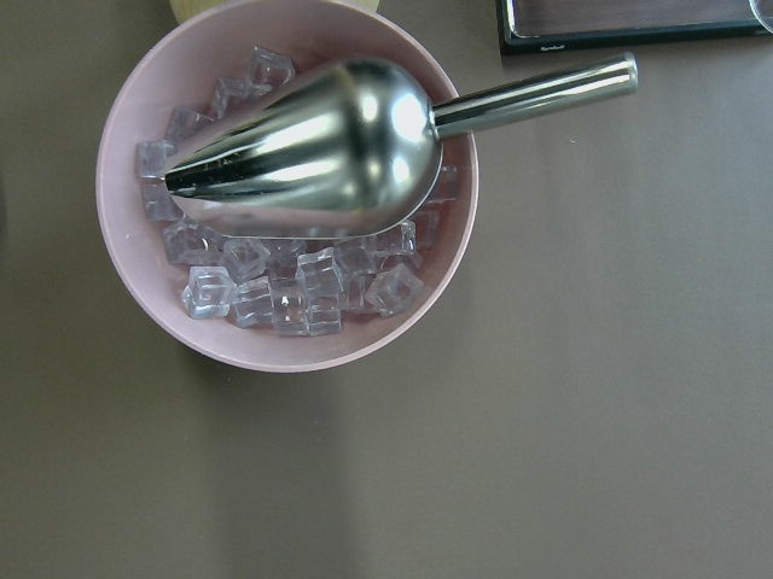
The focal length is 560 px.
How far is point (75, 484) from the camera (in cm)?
38.1
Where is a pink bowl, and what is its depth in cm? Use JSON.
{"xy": [208, 48], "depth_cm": 30.9}
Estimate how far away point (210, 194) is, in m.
0.30
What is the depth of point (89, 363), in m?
0.38
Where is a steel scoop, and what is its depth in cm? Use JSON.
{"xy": [336, 157], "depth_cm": 27.6}
